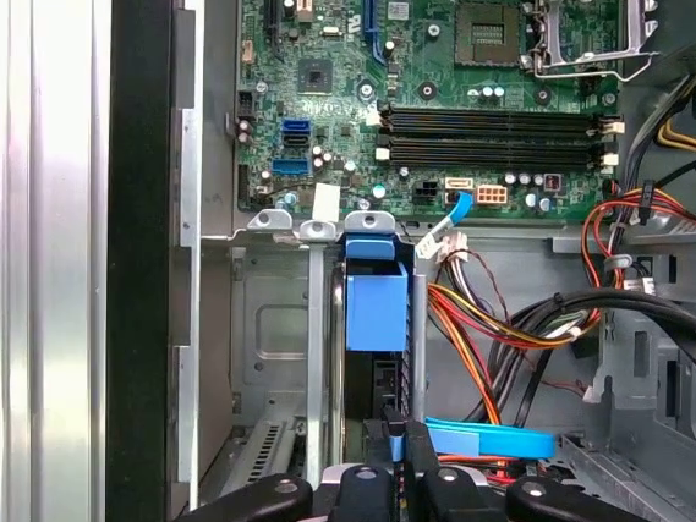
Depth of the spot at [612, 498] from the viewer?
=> 251 millimetres
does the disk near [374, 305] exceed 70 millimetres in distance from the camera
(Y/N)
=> Y
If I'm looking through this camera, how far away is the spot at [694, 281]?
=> 240 millimetres
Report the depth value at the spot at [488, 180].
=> 309 millimetres
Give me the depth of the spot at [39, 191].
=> 324 millimetres
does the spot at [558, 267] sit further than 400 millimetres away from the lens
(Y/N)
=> N
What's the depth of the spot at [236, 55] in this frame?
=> 306 millimetres
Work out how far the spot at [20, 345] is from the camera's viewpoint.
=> 323 millimetres
